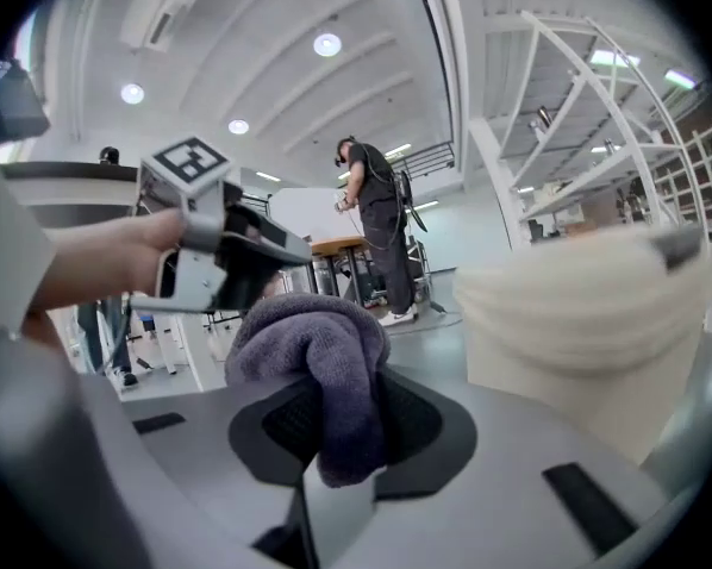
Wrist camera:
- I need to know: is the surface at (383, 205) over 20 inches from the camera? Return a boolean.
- true
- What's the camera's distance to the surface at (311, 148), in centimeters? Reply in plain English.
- The camera is separated from the surface at (311, 148) by 560.4 centimeters.
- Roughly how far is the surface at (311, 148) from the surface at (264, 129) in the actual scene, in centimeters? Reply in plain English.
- A straight line from the surface at (311, 148) to the surface at (264, 129) would be 187.0 centimeters long.
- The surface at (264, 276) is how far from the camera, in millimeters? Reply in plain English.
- The distance from the camera to the surface at (264, 276) is 186 millimeters.
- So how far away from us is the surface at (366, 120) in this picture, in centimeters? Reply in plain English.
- The camera sees the surface at (366, 120) at a depth of 467.3 centimeters.
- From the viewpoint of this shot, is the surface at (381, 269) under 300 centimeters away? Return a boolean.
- true
